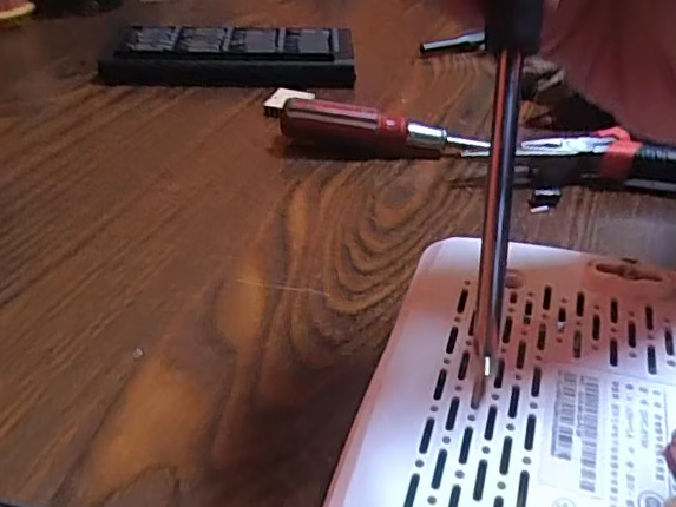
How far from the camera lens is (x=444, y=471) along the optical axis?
165 millimetres

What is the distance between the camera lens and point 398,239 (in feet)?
0.970

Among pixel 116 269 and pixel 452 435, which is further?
pixel 116 269

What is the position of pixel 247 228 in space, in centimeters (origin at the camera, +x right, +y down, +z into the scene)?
(-4.0, -1.1, 29.5)

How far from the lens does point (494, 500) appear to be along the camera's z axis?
158 mm

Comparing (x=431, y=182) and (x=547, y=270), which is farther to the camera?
(x=431, y=182)

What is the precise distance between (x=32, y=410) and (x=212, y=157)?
167 millimetres

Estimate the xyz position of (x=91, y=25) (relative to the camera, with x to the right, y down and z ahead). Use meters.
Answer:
(-0.170, -0.157, 0.460)

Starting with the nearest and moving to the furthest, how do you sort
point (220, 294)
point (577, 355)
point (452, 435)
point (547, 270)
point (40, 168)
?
point (452, 435), point (577, 355), point (547, 270), point (220, 294), point (40, 168)

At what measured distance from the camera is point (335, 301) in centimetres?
26.1

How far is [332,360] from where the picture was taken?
0.779ft

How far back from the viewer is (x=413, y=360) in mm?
194

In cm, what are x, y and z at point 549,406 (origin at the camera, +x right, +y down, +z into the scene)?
(5.7, 4.1, 18.0)

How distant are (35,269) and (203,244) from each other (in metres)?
0.068

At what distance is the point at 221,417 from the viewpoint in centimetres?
21.6

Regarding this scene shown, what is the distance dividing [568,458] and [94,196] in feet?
0.770

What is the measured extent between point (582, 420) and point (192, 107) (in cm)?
28.3

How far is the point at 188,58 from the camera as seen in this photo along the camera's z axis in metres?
0.407

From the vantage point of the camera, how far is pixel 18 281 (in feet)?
0.859

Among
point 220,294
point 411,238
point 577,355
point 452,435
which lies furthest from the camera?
point 411,238

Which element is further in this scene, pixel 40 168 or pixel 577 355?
pixel 40 168

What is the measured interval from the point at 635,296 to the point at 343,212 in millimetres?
136

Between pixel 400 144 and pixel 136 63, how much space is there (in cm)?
17.6
